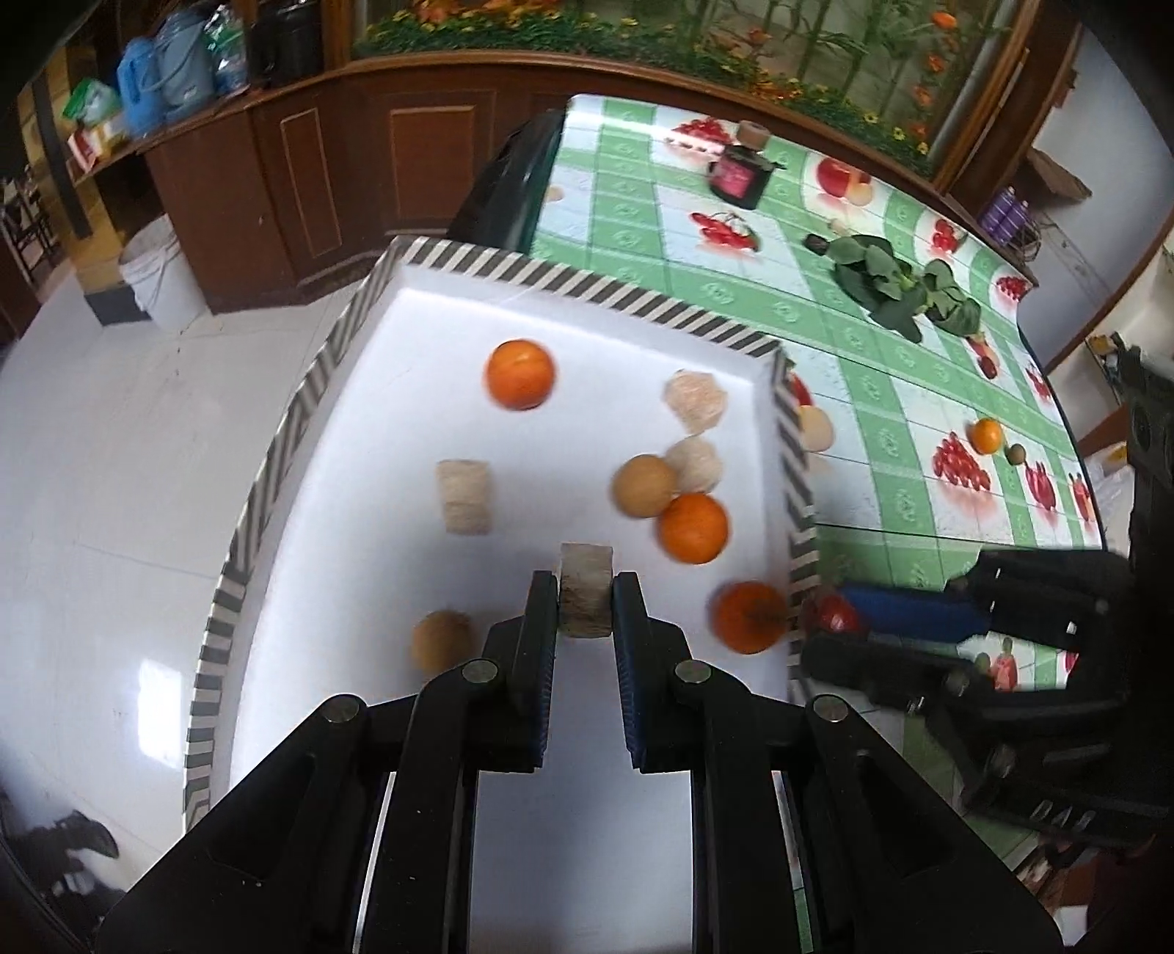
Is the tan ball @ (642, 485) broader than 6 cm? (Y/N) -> N
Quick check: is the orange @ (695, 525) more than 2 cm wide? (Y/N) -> Y
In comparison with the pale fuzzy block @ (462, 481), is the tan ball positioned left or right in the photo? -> right
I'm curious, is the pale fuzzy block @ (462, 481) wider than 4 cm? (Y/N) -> N
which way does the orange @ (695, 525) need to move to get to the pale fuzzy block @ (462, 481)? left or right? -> left
